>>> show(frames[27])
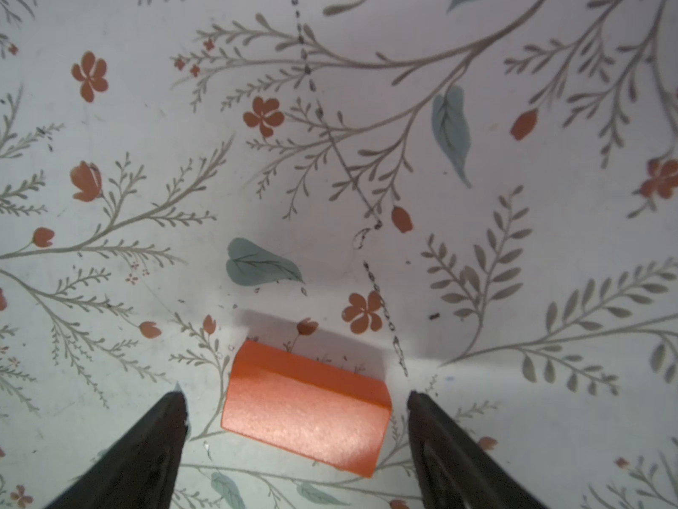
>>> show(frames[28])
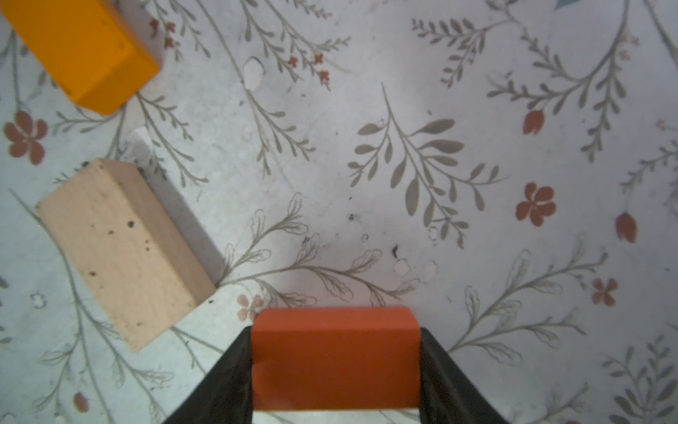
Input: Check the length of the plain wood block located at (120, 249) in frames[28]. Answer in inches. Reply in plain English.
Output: In real life, the plain wood block located at (120, 249) in frames[28] is about 2.3 inches long.
